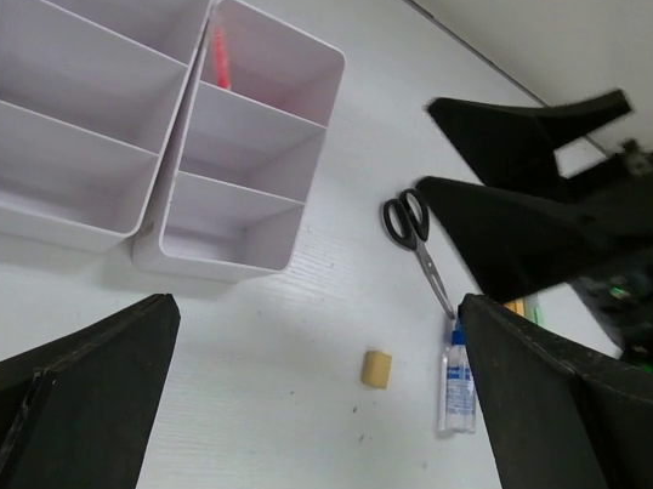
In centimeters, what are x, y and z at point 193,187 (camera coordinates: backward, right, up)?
(-31.0, -8.6, 3.7)

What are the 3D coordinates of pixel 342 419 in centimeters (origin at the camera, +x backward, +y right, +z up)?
(-43.0, 1.5, -15.9)

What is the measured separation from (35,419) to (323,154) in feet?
1.357

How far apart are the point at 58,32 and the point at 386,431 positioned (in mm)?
409

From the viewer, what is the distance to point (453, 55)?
638 millimetres

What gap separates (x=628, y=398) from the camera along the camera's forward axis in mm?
67

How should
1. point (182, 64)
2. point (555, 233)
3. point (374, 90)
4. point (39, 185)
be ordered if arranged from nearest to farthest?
point (555, 233)
point (182, 64)
point (39, 185)
point (374, 90)

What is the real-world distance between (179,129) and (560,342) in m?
0.254

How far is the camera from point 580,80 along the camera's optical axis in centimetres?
72.2

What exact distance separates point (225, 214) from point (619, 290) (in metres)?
0.267

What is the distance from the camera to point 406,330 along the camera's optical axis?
0.494 metres

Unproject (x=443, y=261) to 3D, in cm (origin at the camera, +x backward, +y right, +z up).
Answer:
(-54.8, 13.6, -2.0)

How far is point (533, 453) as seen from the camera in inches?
3.81

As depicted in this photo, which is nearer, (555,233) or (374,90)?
(555,233)

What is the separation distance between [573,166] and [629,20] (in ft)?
0.791

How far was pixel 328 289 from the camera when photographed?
446 mm

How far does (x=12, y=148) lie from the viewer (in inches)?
10.90

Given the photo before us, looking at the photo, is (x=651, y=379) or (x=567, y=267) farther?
(x=567, y=267)

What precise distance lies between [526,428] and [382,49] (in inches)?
20.86

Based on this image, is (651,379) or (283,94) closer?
(651,379)

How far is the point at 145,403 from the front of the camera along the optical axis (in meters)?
0.126

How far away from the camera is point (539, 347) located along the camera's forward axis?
0.314 feet

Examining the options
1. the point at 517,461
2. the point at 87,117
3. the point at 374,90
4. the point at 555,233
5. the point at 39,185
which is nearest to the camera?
the point at 517,461
